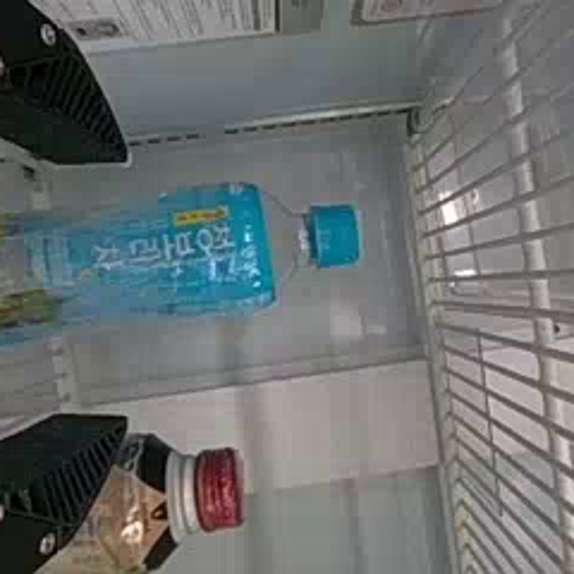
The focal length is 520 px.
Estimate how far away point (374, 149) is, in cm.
40.3
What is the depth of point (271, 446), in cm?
39.7
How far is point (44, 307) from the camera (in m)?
0.230
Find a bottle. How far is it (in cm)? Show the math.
Position in the image: (15, 276)
Opposite edges: (123, 206), (138, 317)
Apparent span = √((138 - 123)² + (317 - 206)²) = 112 px
Actual span ≈ 5.2 cm
Distance = focal length · actual span / apparent span = 520 · 5.2 / 112 = 24.1 cm
